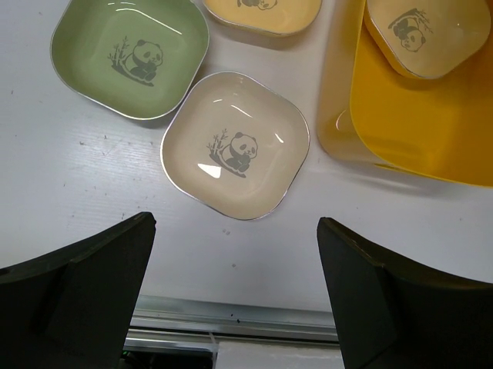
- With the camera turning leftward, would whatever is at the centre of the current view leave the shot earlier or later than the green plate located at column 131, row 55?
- Earlier
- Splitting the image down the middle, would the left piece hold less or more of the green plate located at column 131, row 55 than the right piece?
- More
